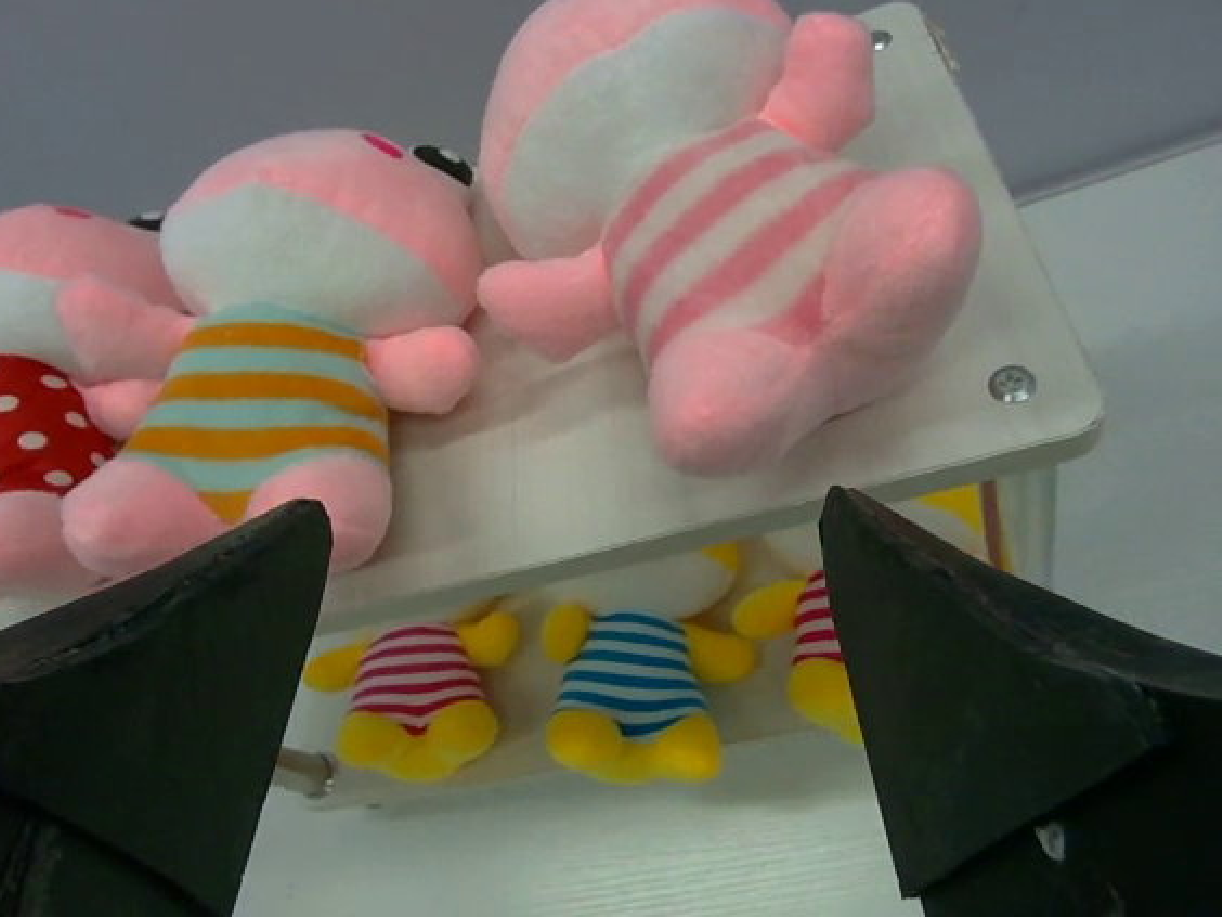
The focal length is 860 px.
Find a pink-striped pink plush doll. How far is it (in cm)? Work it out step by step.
Pixel: (677, 200)
Endpoints: (609, 333), (859, 22)
Size in pixels = sqrt((859 - 609)^2 + (333 - 22)^2) = 399 px
Physical size ≈ 10.8 cm
Distance = focal length * physical size / size in pixels = 860 * 10.8 / 399 = 23.3 cm
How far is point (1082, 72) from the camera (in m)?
0.584
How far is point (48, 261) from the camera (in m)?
0.332
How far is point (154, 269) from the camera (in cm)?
35.5
